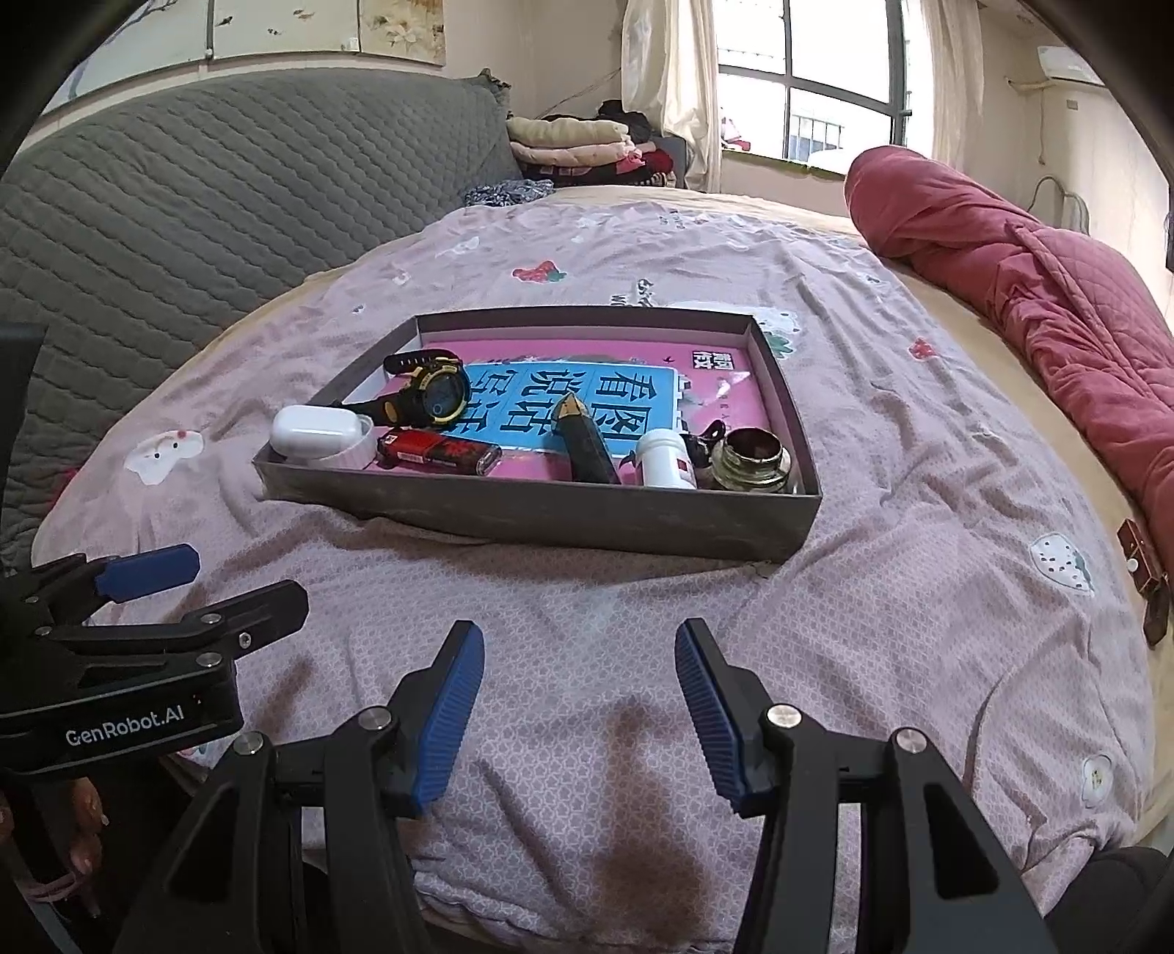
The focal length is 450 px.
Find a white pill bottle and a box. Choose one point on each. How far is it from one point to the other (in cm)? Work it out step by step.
White pill bottle: at (662, 459), depth ≈ 19.2 cm
Box: at (723, 525), depth ≈ 18.0 cm
Difference in the image plane ≈ 3.7 cm
Depth difference = 19.2 - 18.0 = 1.2 cm
Straight-line distance = sqrt(difference in the image plane^2 + depth difference^2) = sqrt(3.7^2 + 1.2^2) = 3.9 cm
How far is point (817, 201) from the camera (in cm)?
201.6
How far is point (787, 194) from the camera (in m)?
2.05
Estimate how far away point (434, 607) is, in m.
0.19
